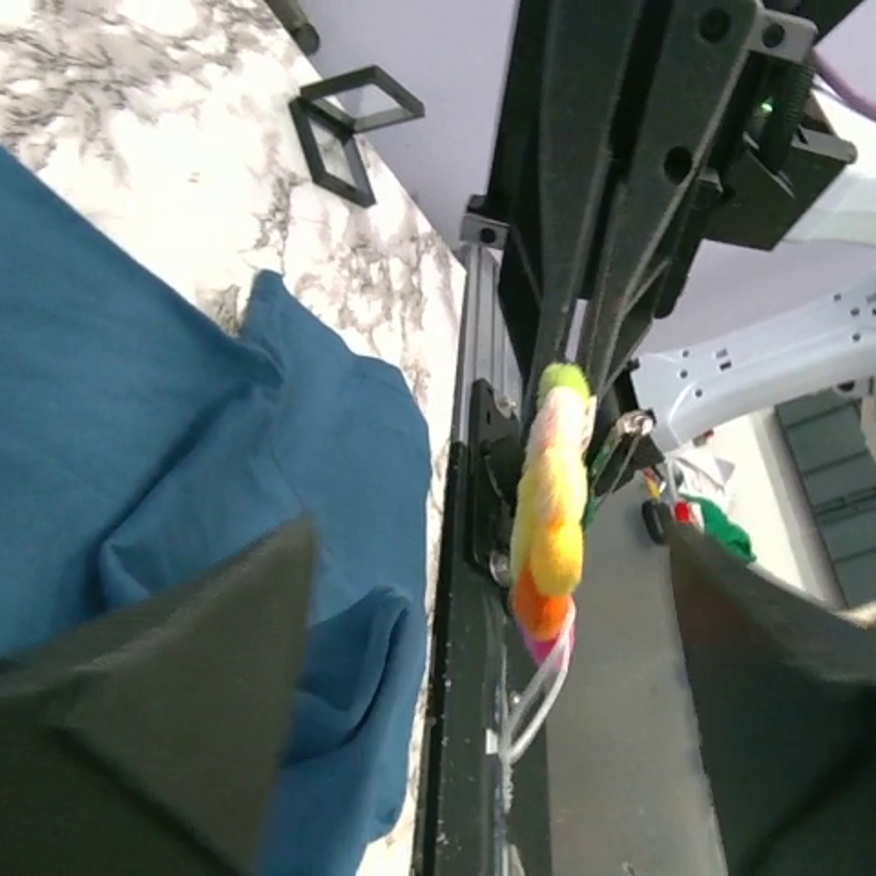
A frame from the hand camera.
Query: How far off are the gripper fingertips from the cloth near (95, 420)?
Result: about 219 millimetres
Query: how far to the brooch near (550, 502) from the fingertips
Result: about 15 millimetres
